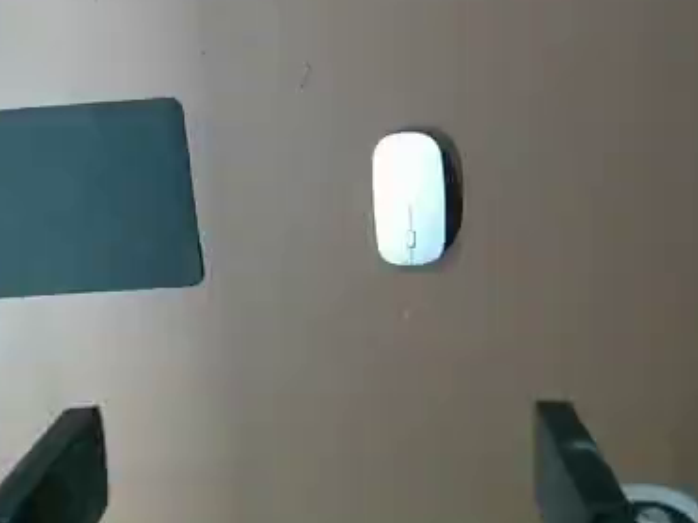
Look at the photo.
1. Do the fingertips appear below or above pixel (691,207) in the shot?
Below
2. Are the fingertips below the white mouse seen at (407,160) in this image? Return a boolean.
True
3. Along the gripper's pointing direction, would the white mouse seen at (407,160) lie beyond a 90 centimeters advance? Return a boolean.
False
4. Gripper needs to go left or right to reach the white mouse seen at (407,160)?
Right
